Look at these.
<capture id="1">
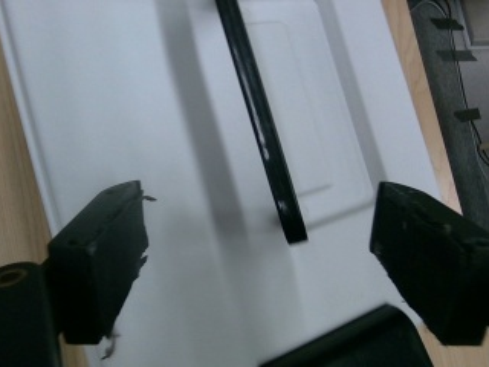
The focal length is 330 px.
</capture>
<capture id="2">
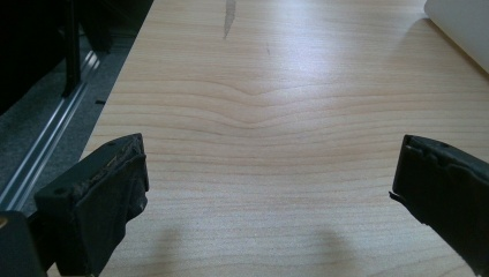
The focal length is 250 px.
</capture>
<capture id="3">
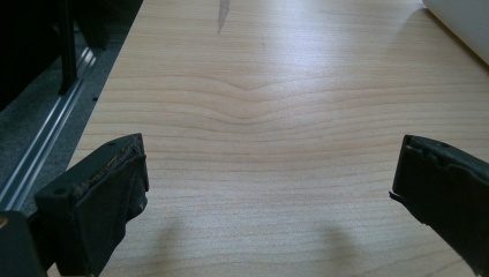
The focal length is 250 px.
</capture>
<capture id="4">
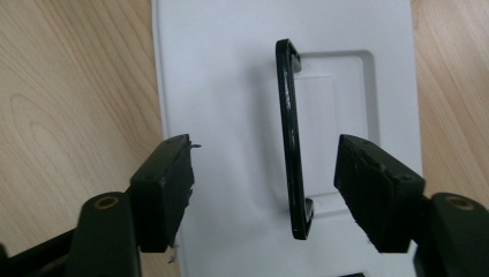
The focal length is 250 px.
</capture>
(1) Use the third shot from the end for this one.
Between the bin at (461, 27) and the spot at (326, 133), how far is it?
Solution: 172mm
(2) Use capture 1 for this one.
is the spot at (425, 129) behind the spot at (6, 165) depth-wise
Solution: Yes
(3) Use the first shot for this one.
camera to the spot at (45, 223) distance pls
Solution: 231mm
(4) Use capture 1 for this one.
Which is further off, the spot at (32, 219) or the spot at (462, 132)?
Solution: The spot at (462, 132)
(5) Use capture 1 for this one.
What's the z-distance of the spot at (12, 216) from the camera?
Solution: 225mm
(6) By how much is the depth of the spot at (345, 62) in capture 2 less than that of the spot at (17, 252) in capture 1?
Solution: 31mm
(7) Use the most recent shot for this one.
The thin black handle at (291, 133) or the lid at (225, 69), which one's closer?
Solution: The thin black handle
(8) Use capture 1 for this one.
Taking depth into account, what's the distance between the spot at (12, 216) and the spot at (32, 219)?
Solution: 13mm
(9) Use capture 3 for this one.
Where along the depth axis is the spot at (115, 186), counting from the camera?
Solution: 70mm
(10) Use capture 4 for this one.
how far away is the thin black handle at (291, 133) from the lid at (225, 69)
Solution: 63mm
